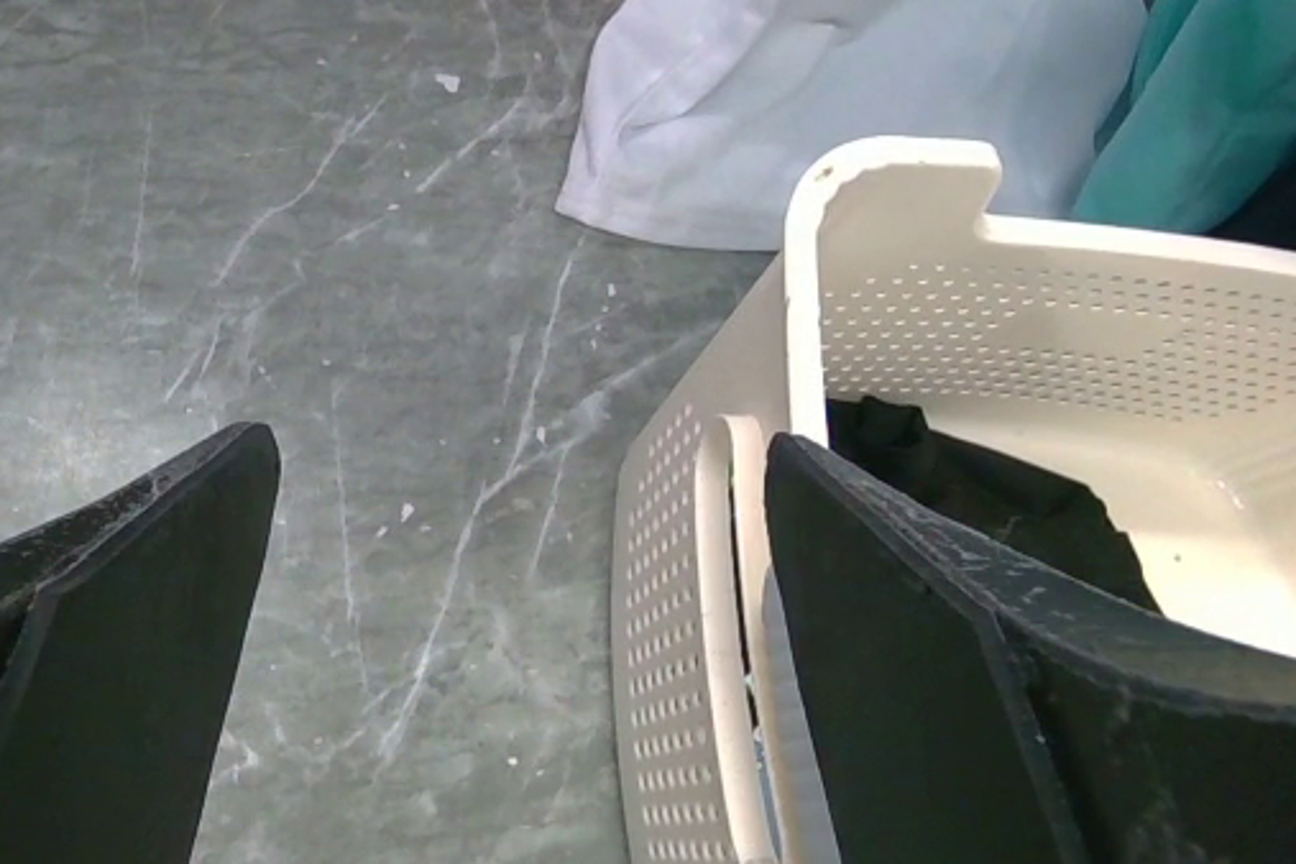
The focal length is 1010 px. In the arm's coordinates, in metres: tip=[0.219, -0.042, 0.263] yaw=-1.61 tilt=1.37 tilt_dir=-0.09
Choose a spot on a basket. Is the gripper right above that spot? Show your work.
Basket: at (1161, 369)
Going straight down, the gripper lands at: (359, 690)
Gap right in the picture ≈ 0.310 m
Gap up in the picture ≈ 0.128 m
Picture right, in the arm's axes = (cos(yaw), sin(yaw)) = (cos(-1.61), sin(-1.61)) = (-0.039, -0.999)
Picture up, in the arm's axes = (-sin(yaw), cos(yaw)) = (0.999, -0.039)
Move = gap right × picture right + gap up × picture up = 0.310 × (-0.039, -0.999) + 0.128 × (0.999, -0.039) = (0.116, -0.315) m
Target = tip + move = (0.219, -0.042) + (0.116, -0.315) = (0.335, -0.357) m
Length of the move = √(0.116² + (-0.315)²) = 0.336 m
Lined up (within 0.02 m)? 0.336 ≥ 0.02, so no
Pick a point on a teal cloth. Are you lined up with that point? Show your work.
Teal cloth: at (1248, 21)
Going straight down, the gripper lands at: (359, 690)
Gap right in the picture ≈ 0.325 m
Gap up in the picture ≈ 0.254 m
Picture right, in the arm's axes = (cos(yaw), sin(yaw)) = (cos(-1.61), sin(-1.61)) = (-0.039, -0.999)
Picture up, in the arm's axes = (-sin(yaw), cos(yaw)) = (0.999, -0.039)
Move = gap right × picture right + gap up × picture up = 0.325 × (-0.039, -0.999) + 0.254 × (0.999, -0.039) = (0.241, -0.335) m
Target = tip + move = (0.219, -0.042) + (0.241, -0.335) = (0.460, -0.377) m
Length of the move = √(0.241² + (-0.335)²) = 0.413 m
Lined up (within 0.02 m)? 0.413 ≥ 0.02, so no
